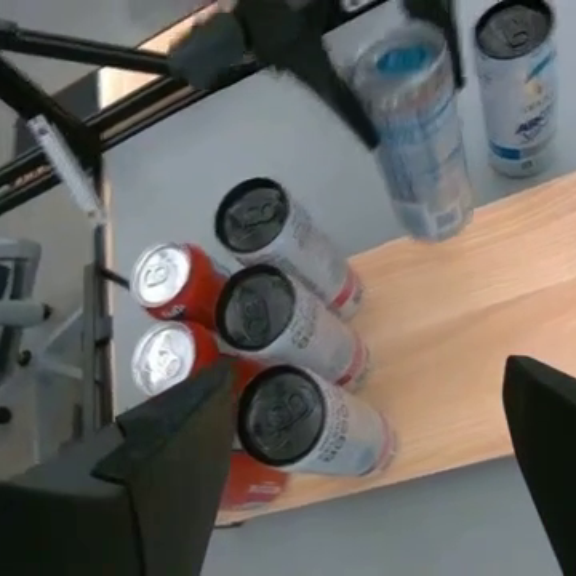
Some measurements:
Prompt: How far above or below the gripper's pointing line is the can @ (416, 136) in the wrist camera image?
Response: up by 36 millimeters

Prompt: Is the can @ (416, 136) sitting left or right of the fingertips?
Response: right

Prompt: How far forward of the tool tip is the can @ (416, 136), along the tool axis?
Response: approximately 194 millimeters

